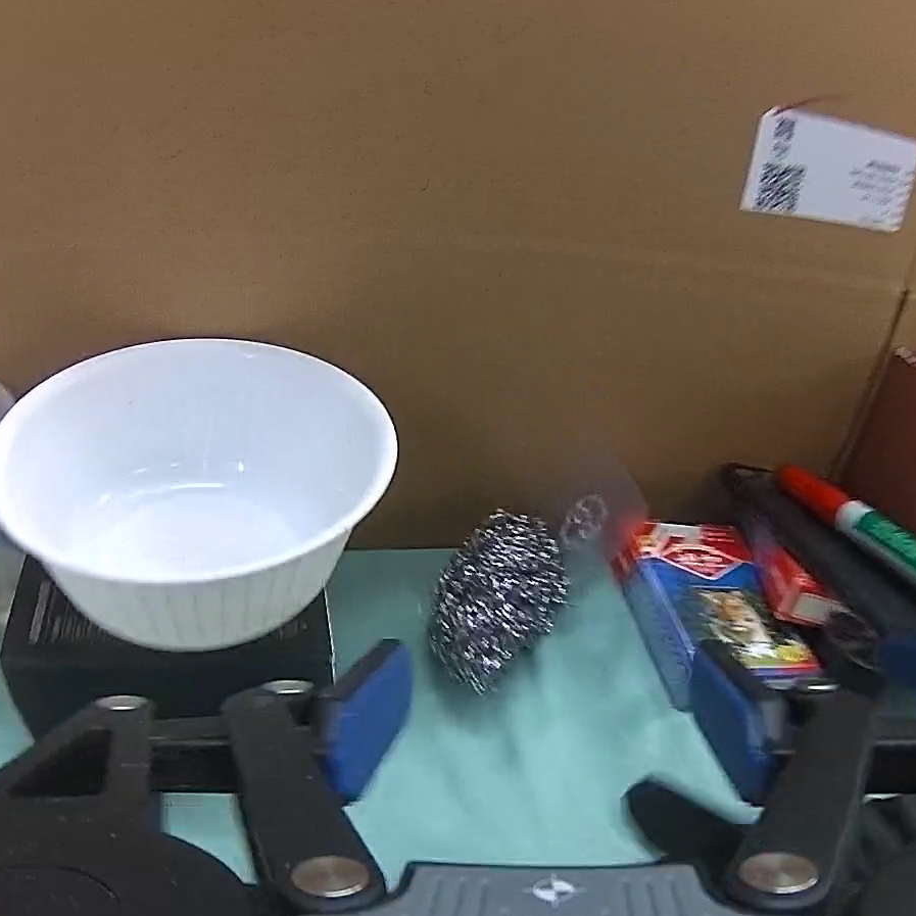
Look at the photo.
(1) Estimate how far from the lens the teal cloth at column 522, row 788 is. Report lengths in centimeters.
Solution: Somewhere near 21.9 cm.
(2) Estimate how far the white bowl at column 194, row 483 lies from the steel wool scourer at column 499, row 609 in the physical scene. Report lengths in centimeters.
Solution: About 10.9 cm.
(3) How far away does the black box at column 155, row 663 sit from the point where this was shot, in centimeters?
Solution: About 18.3 cm.
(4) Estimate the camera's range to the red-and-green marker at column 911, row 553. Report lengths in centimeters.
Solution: Looks like 27.6 cm.
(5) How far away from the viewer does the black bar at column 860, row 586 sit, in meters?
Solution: About 0.268 m.
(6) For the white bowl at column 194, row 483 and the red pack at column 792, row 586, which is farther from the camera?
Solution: I think the red pack.
